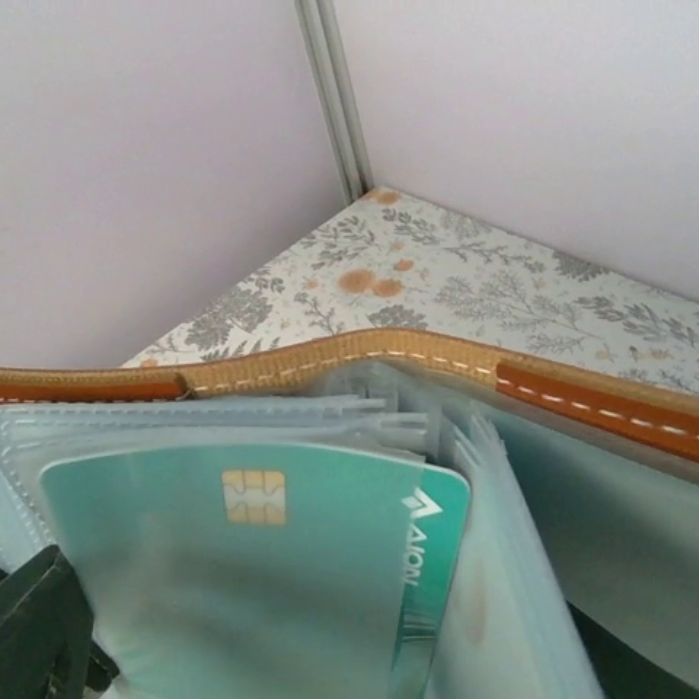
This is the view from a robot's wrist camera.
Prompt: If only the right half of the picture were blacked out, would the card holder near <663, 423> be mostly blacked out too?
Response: yes

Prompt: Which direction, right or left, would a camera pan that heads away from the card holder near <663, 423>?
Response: left

